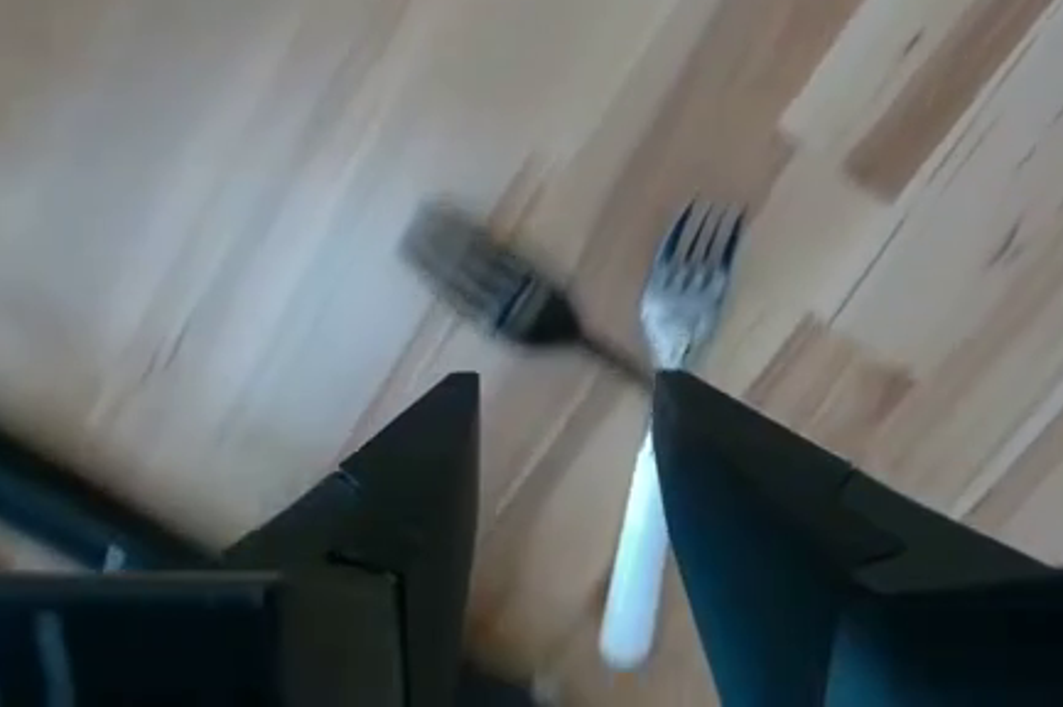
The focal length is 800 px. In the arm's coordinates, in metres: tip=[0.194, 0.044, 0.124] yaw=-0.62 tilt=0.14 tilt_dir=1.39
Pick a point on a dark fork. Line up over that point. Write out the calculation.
Dark fork: at (487, 278)
Spot straight below the gripper: (563, 234)
Error right in the picture ≈ -0.024 m
Error up in the picture ≈ -0.013 m
Picture right, in the arm's axes = (cos(yaw), sin(yaw)) = (cos(-0.62), sin(-0.62)) = (0.814, -0.581)
Picture up, in the arm's axes = (-sin(yaw), cos(yaw)) = (0.581, 0.814)
Move = error right * picture right + error up * picture up = -0.024 * (0.814, -0.581) + (-0.013) * (0.581, 0.814) = (-0.027, 0.003) m
Goal = tip + move = (0.194, 0.044) + (-0.027, 0.003) = (0.167, 0.047) m
Distance to move = sqrt((-0.027)^2 + 0.003^2) = 0.027 m
Lined up before moving (within 0.02 m)? 0.027 >= 0.02, so no
